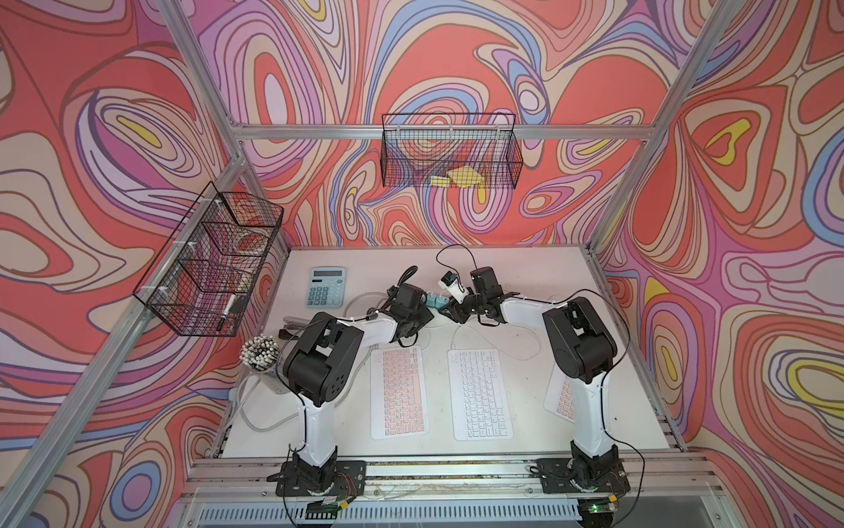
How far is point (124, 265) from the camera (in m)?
0.60
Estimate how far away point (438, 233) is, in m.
1.23
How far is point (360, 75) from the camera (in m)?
0.83
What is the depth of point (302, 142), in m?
0.96
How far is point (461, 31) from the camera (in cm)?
76.4
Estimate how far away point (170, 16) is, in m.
0.69
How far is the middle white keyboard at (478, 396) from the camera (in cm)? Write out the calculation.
Opposite edges: (451, 398), (506, 393)
Physical size ≈ 15.3 cm
Apparent size = sqrt((506 - 451)^2 + (398 - 393)^2) = 55 px
Focal length ≈ 320 px
Distance = focal length * physical size / apparent size = 320 * 15.3 / 55 = 89.0 cm
